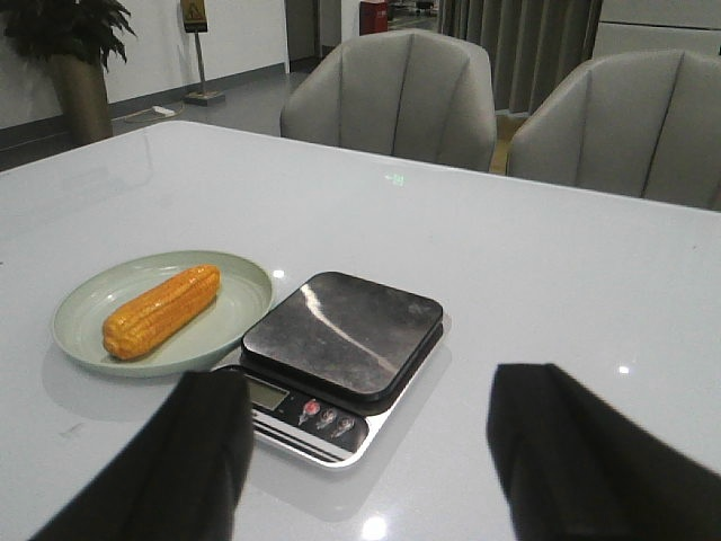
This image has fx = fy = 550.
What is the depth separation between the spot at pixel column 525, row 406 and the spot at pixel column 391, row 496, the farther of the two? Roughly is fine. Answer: approx. 0.27 metres
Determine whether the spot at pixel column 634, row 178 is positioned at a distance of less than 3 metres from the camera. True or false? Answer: true
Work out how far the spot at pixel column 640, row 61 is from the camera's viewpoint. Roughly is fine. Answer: approx. 1.04 metres
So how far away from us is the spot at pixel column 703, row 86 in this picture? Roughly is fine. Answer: approx. 0.98 metres
